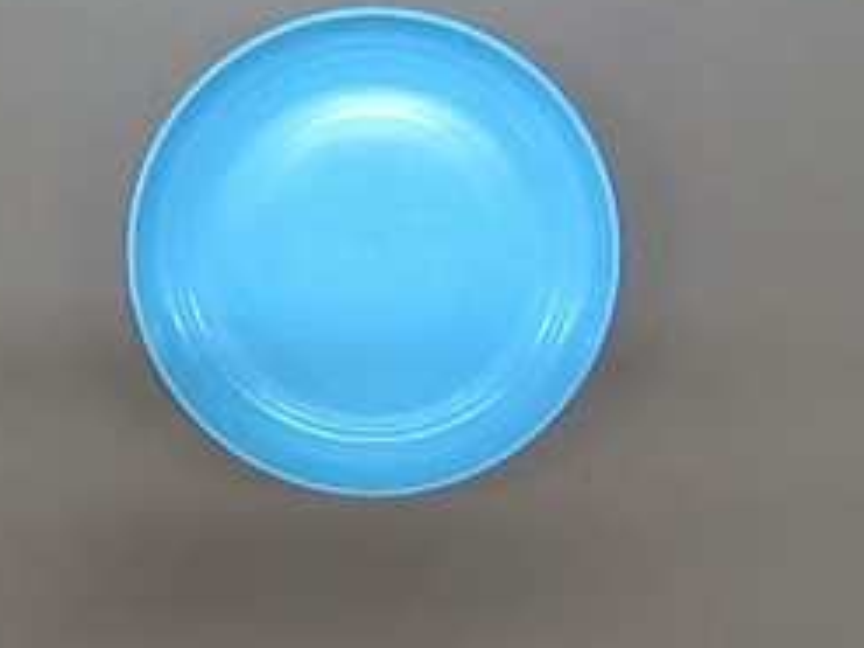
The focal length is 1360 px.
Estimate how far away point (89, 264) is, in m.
0.567
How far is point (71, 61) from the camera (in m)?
0.549
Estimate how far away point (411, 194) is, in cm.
55.6
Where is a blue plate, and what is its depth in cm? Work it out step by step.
Location: (376, 218)
Opposite edges: (131, 252), (617, 252)
Apparent size = 617 − 131 = 486 px
Real size ≈ 19.6 cm
Depth = focal length × real size / apparent size = 1360 × 19.6 / 486 = 54.8 cm
